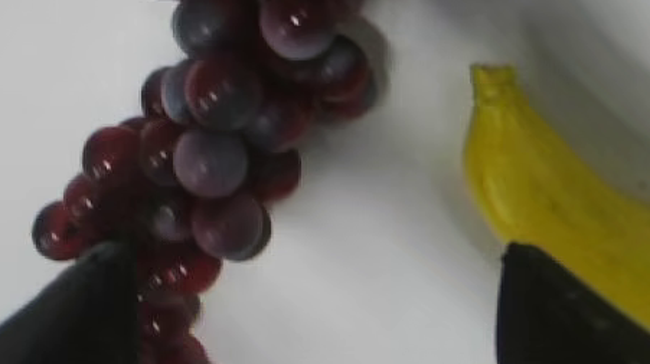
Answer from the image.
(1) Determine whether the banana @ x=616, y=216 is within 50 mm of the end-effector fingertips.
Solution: no
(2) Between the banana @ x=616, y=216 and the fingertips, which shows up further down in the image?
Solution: the fingertips
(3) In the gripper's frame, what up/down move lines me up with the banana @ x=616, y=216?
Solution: down: 24 mm
